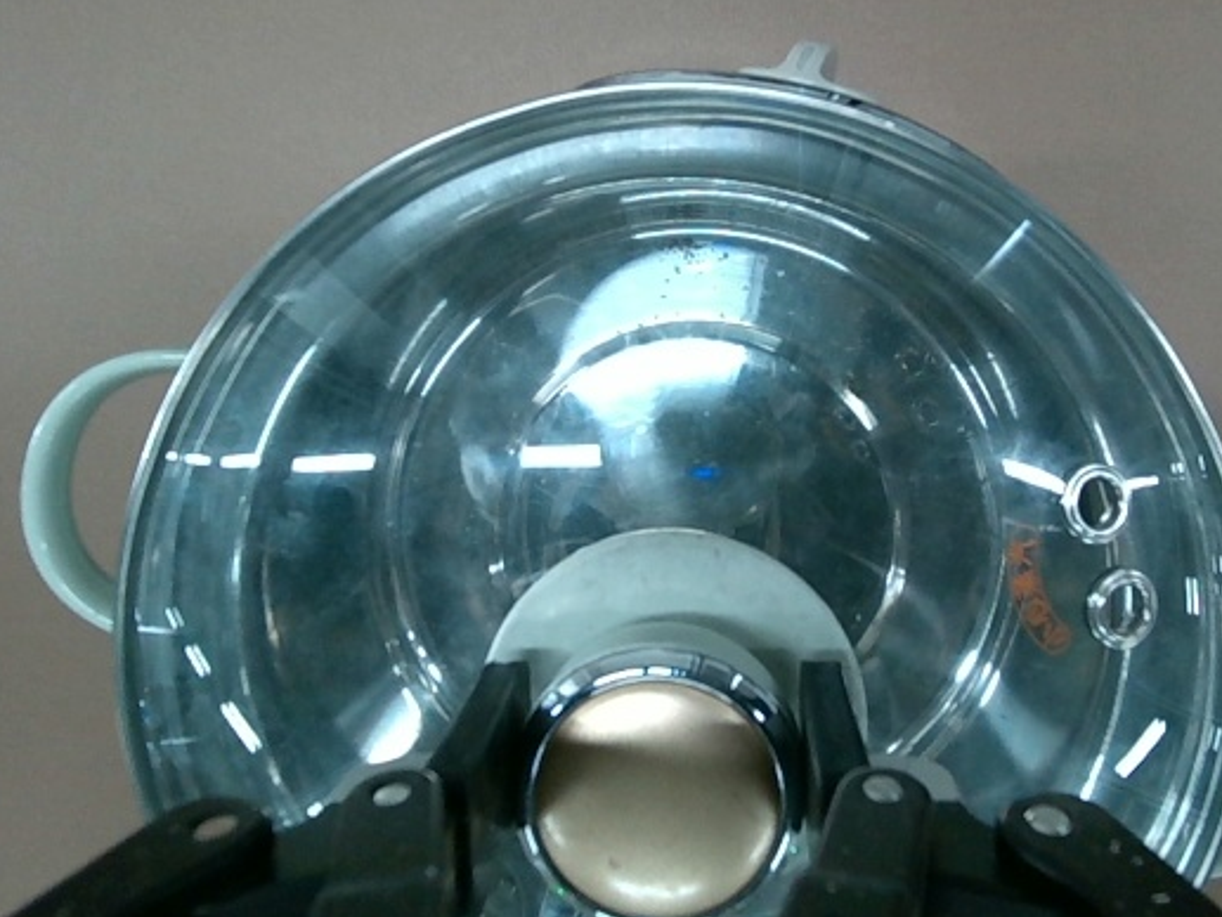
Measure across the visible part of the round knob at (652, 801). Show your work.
Actual span ≈ 3.6 cm
Opposite edges: (536, 834), (775, 768)
Apparent span = √((775 − 536)² + (834 − 768)²) = 248 px
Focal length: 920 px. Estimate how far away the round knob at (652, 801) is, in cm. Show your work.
Depth = focal length × actual span ÷ apparent span = 920 × 3.6 ÷ 248 = 13.4 cm
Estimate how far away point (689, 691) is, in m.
0.133
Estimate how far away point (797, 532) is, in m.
0.226
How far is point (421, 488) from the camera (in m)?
0.227
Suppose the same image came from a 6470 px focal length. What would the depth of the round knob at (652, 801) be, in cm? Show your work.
Depth = focal length × actual span ÷ apparent span = 6470 × 3.6 ÷ 248 = 93.9 cm
